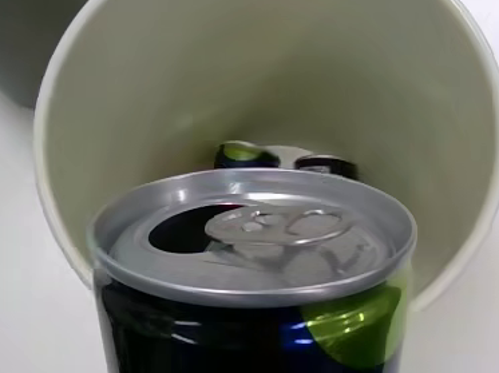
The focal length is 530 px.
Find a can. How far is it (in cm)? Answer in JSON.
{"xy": [233, 153], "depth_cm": 41.8}
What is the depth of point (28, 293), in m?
0.45
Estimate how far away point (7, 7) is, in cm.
33.2
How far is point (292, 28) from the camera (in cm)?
31.9
